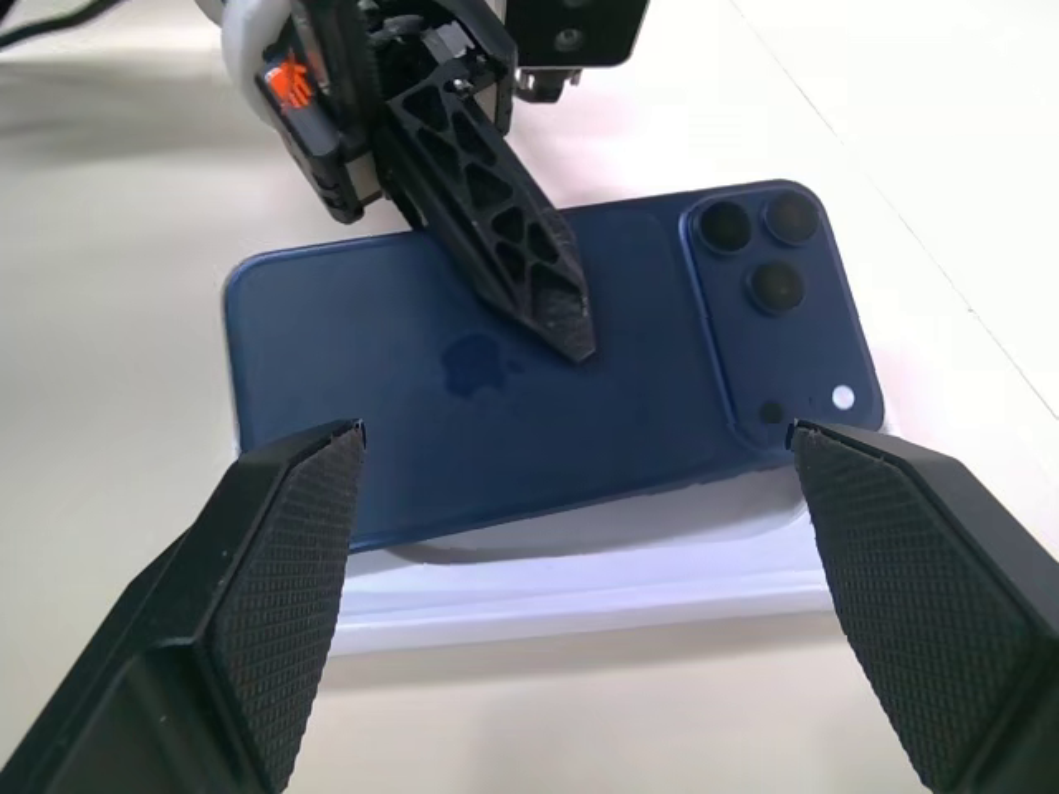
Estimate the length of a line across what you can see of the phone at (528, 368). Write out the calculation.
Actual span ≈ 16.0 cm
Opposite edges: (236, 413), (858, 319)
Apparent span = √((858 - 236)² + (413 - 319)²) = 629 px
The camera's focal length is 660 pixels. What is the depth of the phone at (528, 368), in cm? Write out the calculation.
Depth = focal length × actual span / apparent span = 660 × 16.0 / 629 = 16.8 cm
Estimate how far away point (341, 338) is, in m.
0.159
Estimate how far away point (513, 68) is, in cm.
17.0
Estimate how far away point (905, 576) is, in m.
0.072
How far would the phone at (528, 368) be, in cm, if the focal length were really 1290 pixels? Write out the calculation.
Depth = focal length × actual span / apparent span = 1290 × 16.0 / 629 = 32.8 cm
